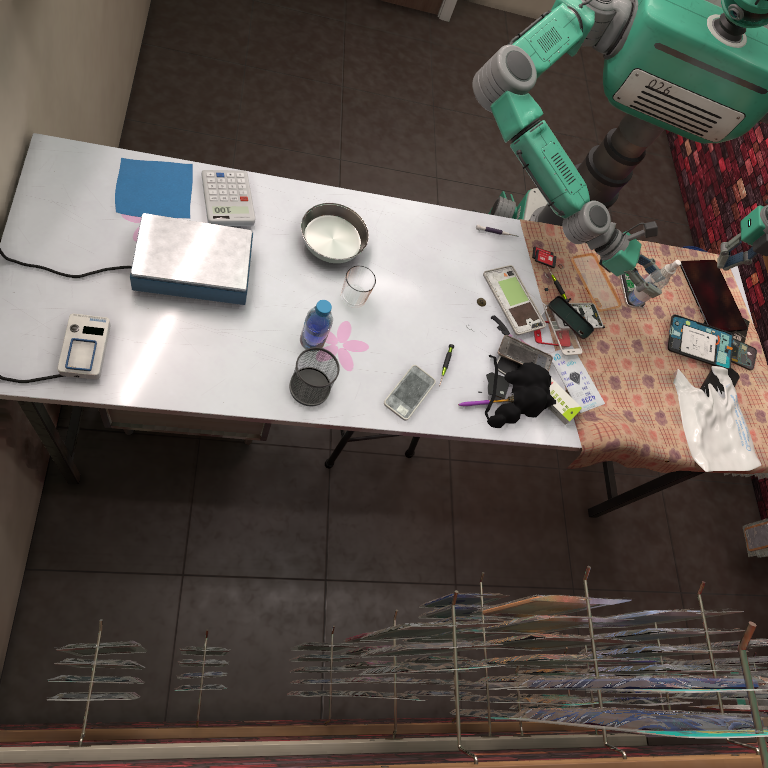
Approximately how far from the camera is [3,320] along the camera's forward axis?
3.925ft

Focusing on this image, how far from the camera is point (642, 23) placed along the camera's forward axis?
1431 mm

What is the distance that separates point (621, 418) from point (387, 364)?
53.2 centimetres

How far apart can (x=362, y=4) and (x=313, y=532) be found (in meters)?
2.413

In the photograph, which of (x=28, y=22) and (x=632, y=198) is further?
(x=632, y=198)

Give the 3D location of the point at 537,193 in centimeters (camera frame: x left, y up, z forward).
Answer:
(-51.8, 64.3, 220.6)

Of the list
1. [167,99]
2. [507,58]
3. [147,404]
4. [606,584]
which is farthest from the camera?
[167,99]

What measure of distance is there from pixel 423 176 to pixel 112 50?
119.2 centimetres

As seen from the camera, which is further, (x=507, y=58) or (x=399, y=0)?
(x=399, y=0)

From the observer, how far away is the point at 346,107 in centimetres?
269.4

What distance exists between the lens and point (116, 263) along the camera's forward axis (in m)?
1.302

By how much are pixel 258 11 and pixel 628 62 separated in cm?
189.4

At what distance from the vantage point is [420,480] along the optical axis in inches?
82.83

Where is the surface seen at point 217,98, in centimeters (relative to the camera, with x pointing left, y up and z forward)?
(64.6, 110.7, 253.6)

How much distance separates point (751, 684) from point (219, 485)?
1.726m

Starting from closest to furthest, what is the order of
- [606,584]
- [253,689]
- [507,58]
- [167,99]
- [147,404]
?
1. [147,404]
2. [507,58]
3. [253,689]
4. [606,584]
5. [167,99]

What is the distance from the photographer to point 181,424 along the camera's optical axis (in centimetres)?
178.9

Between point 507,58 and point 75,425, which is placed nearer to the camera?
point 507,58

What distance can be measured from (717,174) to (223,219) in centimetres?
233.1

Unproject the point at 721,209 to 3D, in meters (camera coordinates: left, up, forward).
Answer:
(-1.423, 0.735, 2.755)

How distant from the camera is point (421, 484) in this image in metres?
2.099

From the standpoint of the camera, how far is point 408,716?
1.808m

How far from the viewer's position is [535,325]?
1501mm
